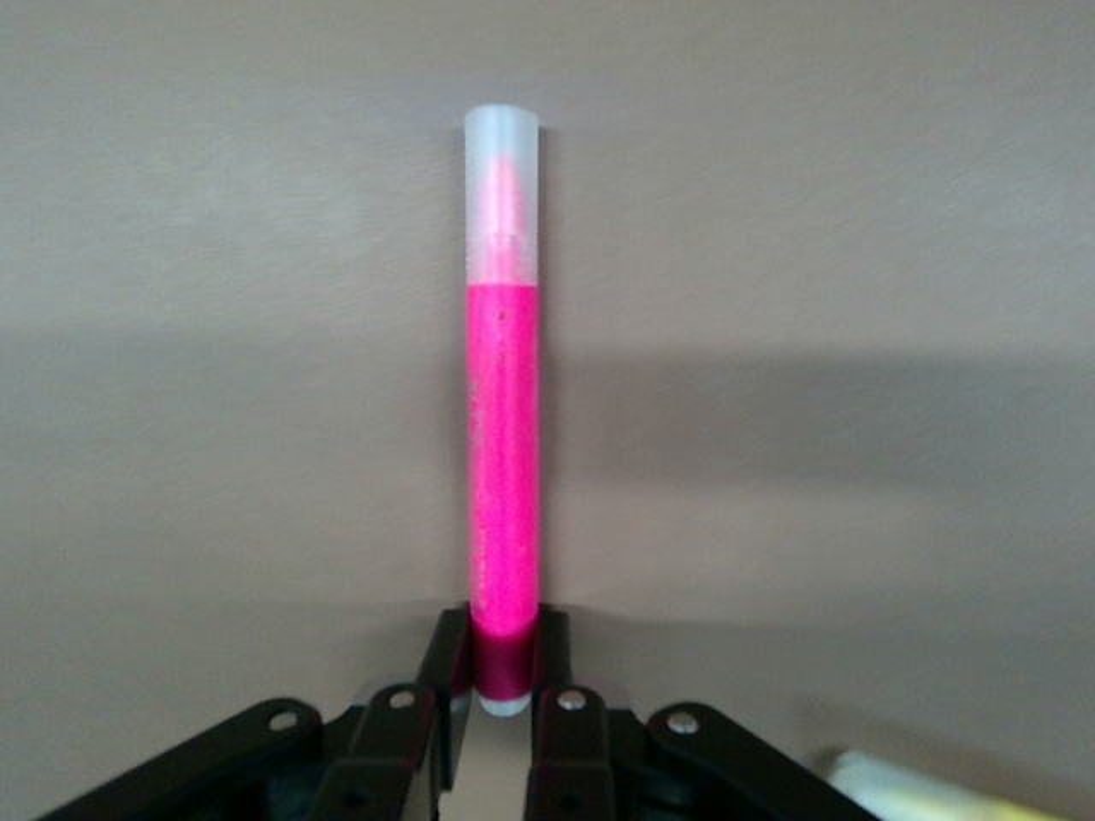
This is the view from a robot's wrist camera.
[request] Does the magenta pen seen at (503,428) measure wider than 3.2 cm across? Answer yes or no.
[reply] No.
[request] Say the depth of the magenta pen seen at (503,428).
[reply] Approximately 0.138 m.
